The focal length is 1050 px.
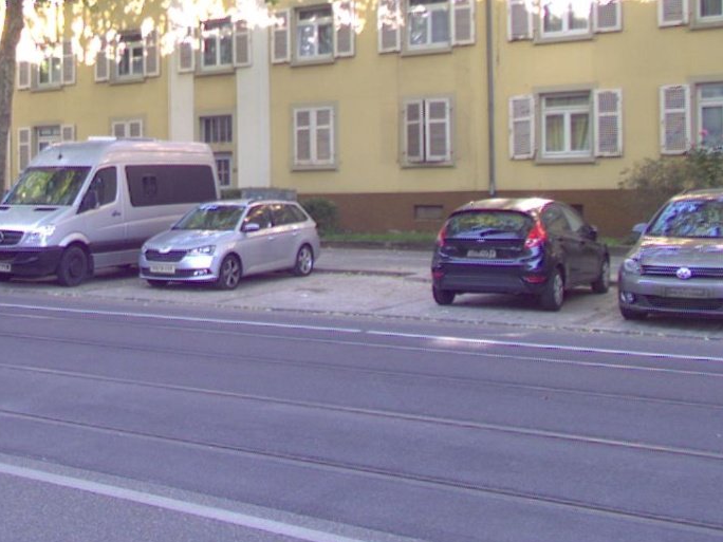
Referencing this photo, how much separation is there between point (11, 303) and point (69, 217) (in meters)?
3.33

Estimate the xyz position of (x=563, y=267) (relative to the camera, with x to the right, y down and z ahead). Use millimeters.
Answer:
(2605, -76, 15317)

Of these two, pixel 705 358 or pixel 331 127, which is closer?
pixel 705 358

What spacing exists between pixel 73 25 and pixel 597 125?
1702 cm

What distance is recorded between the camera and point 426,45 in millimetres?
29225

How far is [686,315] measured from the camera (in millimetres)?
13476

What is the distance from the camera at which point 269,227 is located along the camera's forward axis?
18.8 metres

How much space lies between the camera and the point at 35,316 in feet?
41.5

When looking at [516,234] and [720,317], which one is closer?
[720,317]

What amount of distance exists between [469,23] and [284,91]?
5608 mm

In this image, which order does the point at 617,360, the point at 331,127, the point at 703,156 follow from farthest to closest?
the point at 331,127 → the point at 703,156 → the point at 617,360

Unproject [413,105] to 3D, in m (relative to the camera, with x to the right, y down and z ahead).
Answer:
(1.33, -4.33, 29.20)

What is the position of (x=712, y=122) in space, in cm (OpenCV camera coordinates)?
(781, -340, 2672)

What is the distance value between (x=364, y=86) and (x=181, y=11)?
660cm

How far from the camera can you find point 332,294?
17.7 m

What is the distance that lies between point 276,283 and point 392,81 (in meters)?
11.9

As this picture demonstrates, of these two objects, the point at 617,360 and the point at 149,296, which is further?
the point at 149,296

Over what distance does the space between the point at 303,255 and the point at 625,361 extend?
10.5 metres

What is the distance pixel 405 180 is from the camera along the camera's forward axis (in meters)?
29.5

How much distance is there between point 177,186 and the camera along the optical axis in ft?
67.7

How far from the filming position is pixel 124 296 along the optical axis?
16.8m

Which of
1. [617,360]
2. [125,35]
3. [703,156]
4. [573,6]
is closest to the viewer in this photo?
[617,360]

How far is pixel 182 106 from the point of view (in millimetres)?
32236
